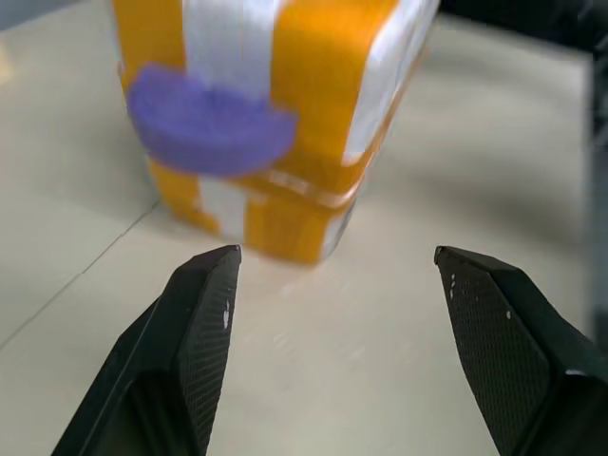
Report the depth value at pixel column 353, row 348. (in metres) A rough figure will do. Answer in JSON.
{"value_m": 0.28}

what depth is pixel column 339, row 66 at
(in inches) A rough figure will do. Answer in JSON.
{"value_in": 7}

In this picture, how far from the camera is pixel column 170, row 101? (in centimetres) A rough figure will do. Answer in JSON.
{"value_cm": 20}

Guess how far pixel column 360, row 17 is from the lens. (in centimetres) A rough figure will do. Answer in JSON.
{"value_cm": 17}

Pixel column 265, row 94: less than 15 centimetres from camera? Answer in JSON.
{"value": false}

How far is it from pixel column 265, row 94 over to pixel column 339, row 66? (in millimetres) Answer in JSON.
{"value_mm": 43}

